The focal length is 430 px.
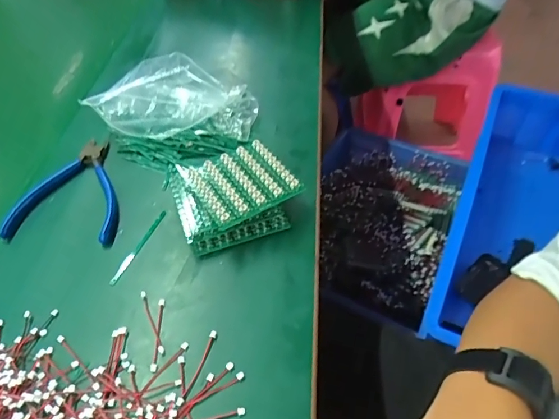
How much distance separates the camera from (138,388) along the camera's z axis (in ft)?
0.991

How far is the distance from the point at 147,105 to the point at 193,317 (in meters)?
0.275

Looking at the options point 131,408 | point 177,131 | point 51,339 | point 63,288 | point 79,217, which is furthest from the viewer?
point 177,131

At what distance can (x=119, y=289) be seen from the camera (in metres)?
0.357

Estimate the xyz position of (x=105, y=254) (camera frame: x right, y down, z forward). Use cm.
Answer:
(-15.9, 4.1, 38.6)

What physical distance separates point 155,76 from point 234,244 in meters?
0.220

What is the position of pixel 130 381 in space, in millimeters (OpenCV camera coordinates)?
(-108, 125, 306)

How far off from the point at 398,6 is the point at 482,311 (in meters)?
0.937

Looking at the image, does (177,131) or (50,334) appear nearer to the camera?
(50,334)

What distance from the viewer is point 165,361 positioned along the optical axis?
31.5 cm

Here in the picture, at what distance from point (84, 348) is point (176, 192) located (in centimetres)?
15.3

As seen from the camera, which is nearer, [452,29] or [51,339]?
[51,339]

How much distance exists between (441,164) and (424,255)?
0.267 m

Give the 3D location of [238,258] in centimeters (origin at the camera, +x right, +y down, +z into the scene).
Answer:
(-3.6, 4.3, 37.7)

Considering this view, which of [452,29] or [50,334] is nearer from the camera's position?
[50,334]

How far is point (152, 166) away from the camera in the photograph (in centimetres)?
45.3

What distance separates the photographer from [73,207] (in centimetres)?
42.0

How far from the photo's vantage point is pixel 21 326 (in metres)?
0.333

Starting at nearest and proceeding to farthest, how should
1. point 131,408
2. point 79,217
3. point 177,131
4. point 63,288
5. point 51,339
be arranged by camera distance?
point 131,408
point 51,339
point 63,288
point 79,217
point 177,131

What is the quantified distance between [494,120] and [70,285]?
0.948 meters

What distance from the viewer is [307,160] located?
0.446 meters

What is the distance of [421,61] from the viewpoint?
1.120 meters

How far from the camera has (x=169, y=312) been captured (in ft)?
1.122
